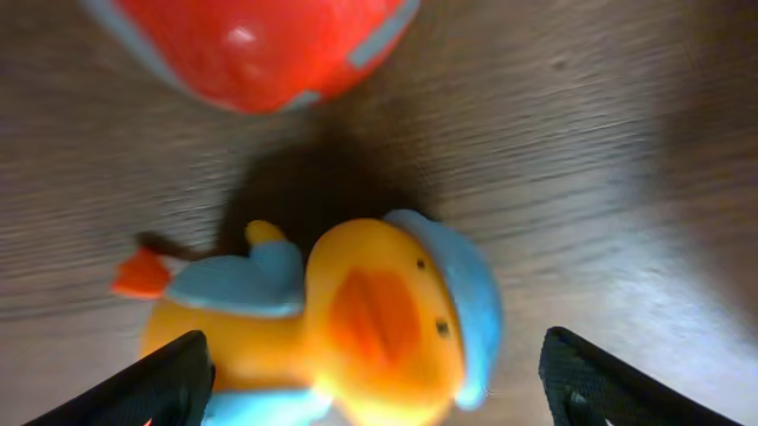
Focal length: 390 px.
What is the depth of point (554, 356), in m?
0.09
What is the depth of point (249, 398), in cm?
9.3
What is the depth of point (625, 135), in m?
0.11
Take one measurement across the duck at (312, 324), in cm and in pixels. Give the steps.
Physical size ~ 9.6 cm
Endpoints: (144, 337), (503, 310)
Apparent size = sqrt((503 - 144)**2 + (337 - 310)**2) = 360 px
